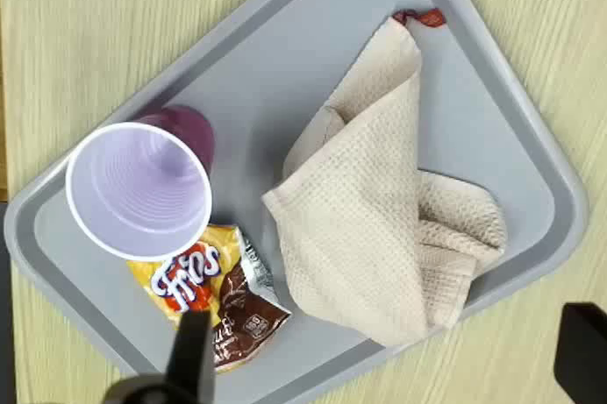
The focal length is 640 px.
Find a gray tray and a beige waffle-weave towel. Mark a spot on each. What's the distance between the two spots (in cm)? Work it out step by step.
Gray tray: at (257, 75), depth: about 47.7 cm
Beige waffle-weave towel: at (389, 229), depth: about 43.8 cm
Offset across the image: about 14.8 cm
Depth offset = 47.7 - 43.8 = 3.9 cm
Straight-line distance = sqrt(offset across the image^2 + depth offset^2) = sqrt(14.8^2 + 3.9^2) = 15.3 cm
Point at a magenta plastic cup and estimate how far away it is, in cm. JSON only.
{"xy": [140, 163], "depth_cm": 50.1}
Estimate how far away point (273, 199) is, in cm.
45.7
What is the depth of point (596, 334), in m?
0.139
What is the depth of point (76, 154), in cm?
39.2
